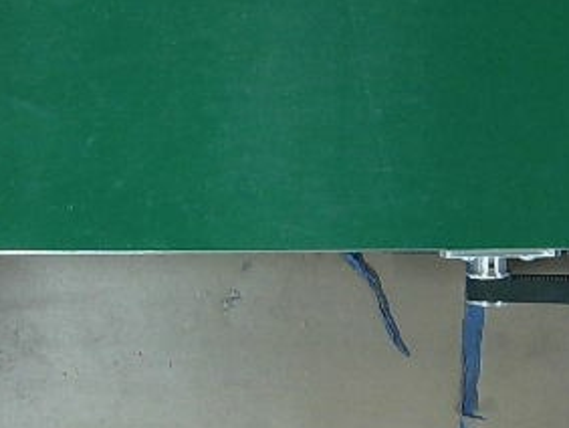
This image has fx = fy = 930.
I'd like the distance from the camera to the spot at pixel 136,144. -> 0.387 m
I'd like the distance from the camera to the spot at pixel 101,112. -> 0.388 m
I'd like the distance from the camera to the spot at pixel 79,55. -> 0.388 m
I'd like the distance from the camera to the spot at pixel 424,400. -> 0.451 m
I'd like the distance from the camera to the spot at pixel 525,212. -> 0.370 m
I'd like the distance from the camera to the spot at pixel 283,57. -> 0.379 m
